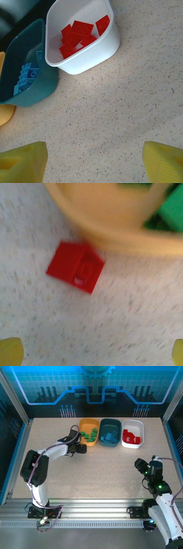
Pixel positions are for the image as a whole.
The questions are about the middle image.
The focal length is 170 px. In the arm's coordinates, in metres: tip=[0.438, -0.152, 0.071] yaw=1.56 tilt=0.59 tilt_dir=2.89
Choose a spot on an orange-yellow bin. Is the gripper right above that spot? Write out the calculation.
Orange-yellow bin: at (121, 230)
Going straight down, the gripper lands at: (87, 331)
Gap right in the image ≈ 0.009 m
Gap up in the image ≈ 0.062 m
Image right, in the arm's axes = (cos(yaw), sin(yaw)) = (cos(1.56), sin(1.56)) = (0.011, 1.000)
Image up, in the arm's axes = (-sin(yaw), cos(yaw)) = (-1.000, 0.011)
Move = gap right * image right + gap up * image up = 0.009 * (0.011, 1.000) + 0.062 * (-1.000, 0.011) = (-0.062, 0.010) m
Goal = tip + move = (0.438, -0.152) + (-0.062, 0.010) = (0.376, -0.142) m
Distance to move = sqrt((-0.062)^2 + 0.010^2) = 0.063 m
Lined up (within 0.02 m)? 0.063 >= 0.02, so no
